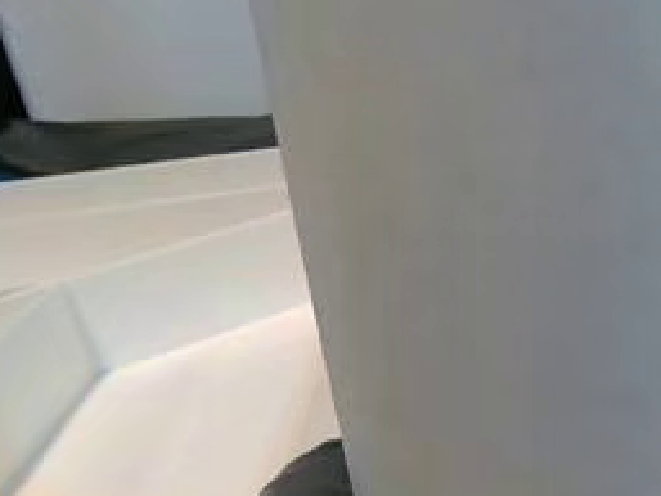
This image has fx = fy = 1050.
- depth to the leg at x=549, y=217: 5 cm
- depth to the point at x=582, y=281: 5 cm
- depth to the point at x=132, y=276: 33 cm
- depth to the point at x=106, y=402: 30 cm
